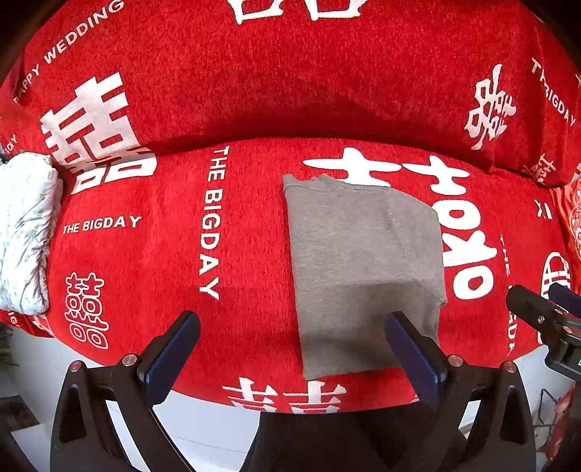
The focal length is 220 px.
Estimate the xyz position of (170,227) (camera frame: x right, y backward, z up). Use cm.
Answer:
(-22.7, -37.5, 3.7)

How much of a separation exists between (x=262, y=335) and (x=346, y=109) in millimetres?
386

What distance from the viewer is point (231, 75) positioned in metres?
0.267

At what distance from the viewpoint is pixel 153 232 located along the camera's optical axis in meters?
0.386

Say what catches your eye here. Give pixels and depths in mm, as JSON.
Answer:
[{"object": "grey folded garment", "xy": [365, 276], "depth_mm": 279}, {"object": "red wedding-print sofa cover", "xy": [153, 261], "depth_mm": 365}]

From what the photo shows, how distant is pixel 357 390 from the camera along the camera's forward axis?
297mm

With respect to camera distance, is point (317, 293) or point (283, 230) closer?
point (317, 293)

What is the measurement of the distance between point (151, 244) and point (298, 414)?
0.423 metres

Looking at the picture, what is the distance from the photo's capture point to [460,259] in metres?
0.324

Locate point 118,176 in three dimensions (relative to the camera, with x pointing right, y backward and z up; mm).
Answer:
(-439, -419, 179)

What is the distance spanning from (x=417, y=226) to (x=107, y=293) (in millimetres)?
589

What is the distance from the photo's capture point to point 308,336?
27.3 centimetres

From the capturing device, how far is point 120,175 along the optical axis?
0.420 metres

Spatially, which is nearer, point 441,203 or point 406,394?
point 406,394

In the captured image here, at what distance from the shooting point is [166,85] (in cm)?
27.6

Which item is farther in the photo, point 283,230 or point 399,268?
point 283,230

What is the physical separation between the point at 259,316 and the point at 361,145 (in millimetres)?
368

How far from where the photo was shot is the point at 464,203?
35.8 cm
